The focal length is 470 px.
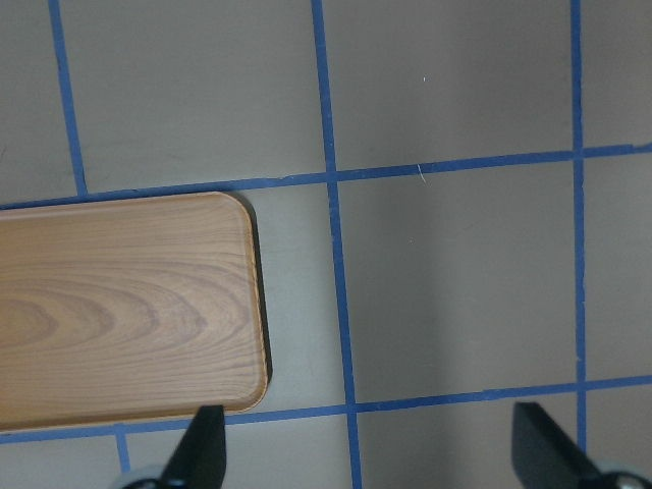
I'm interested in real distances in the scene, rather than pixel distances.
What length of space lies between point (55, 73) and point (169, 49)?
0.365 ft

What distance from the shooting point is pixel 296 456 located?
49.9 centimetres

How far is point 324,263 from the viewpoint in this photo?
0.472 meters

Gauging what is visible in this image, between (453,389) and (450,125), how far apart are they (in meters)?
0.269

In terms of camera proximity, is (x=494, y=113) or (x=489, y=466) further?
(x=489, y=466)

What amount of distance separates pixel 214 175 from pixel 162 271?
0.109 m

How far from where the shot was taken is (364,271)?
0.474 meters

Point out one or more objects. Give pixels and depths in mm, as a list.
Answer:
- tray (122, 306): 473 mm

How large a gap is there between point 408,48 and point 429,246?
0.191m

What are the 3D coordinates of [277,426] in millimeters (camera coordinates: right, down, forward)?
(-56, 192, 494)

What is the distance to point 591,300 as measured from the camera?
0.481m

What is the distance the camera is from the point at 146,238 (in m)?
0.465

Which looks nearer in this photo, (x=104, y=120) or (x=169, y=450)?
(x=104, y=120)

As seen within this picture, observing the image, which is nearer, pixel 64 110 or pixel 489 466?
pixel 64 110

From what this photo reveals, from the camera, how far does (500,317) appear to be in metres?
0.482

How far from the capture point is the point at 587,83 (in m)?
0.452

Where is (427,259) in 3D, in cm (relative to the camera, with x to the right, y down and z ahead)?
(9.7, 1.6, 47.3)

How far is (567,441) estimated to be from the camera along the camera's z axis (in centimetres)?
12.1
